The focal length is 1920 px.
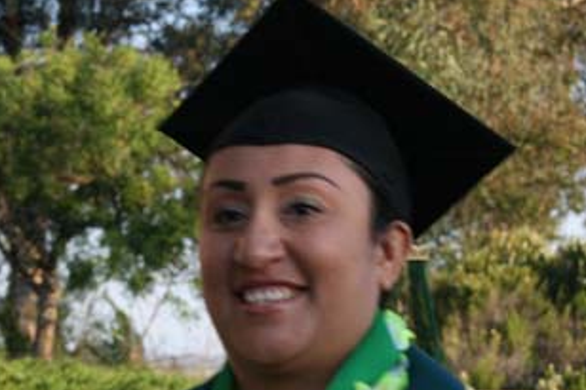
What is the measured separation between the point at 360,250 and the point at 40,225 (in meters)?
23.2

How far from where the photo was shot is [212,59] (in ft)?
99.4

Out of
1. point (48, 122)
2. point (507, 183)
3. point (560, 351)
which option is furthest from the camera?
point (507, 183)

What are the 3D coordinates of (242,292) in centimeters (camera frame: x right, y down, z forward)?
(-6, 12, 231)

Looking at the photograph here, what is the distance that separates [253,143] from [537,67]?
2538cm

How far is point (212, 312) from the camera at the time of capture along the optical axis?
236cm

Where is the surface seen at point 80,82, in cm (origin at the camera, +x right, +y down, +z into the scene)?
(-247, -131, 2252)

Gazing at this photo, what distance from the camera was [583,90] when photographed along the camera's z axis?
108 feet

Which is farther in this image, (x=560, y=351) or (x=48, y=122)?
(x=48, y=122)

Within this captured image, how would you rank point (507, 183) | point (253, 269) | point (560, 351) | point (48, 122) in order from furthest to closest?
point (507, 183) → point (48, 122) → point (560, 351) → point (253, 269)

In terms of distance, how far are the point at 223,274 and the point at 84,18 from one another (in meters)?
30.3

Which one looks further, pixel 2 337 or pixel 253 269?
pixel 2 337

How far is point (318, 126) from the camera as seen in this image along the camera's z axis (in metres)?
2.38

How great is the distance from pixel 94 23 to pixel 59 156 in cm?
1010

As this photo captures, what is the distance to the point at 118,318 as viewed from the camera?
2630 centimetres

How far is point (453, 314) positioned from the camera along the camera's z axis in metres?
19.5

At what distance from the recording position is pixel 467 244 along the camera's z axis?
86.9ft

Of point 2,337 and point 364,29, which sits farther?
point 2,337

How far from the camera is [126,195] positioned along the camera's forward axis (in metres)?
23.3

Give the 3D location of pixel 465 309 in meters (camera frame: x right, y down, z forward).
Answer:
(1.76, 1.16, 19.60)

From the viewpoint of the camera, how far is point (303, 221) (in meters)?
2.31

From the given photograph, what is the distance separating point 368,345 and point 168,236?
2114cm

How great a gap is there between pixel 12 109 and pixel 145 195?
1.88 m
